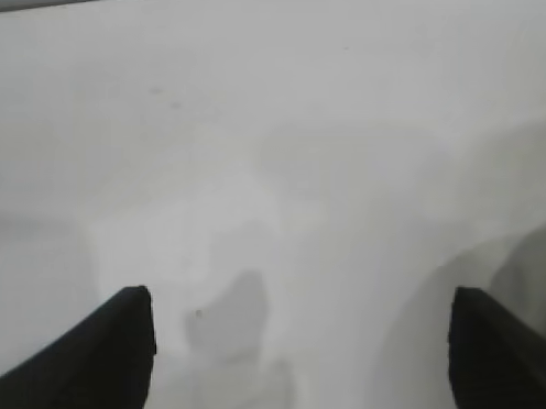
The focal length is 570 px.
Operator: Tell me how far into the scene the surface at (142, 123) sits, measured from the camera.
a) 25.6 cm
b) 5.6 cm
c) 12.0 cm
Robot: a)
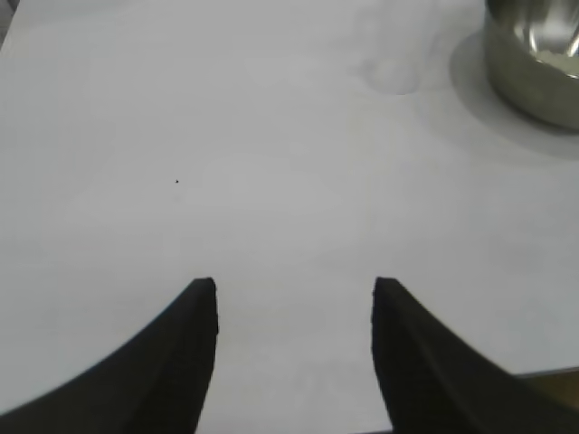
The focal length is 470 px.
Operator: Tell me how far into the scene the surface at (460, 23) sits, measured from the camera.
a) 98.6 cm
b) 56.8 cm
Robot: b)
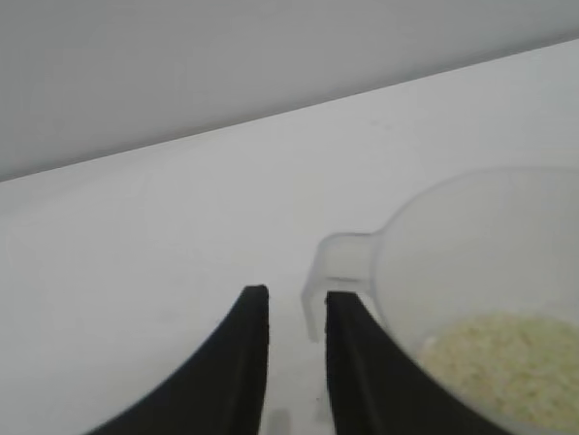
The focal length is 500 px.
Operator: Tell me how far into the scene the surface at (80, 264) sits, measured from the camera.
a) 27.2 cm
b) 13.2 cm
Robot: a)
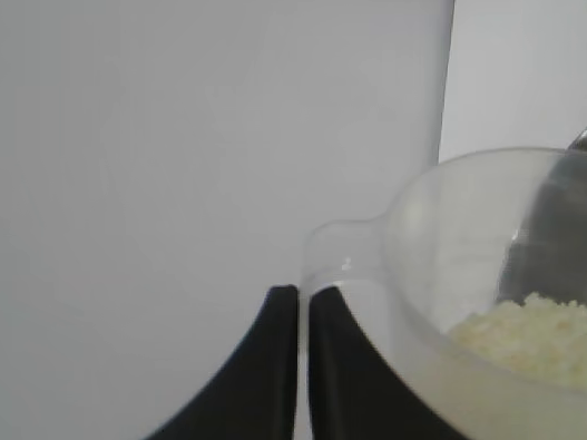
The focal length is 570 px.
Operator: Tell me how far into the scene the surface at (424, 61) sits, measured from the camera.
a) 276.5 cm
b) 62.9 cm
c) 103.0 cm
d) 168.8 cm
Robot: b)
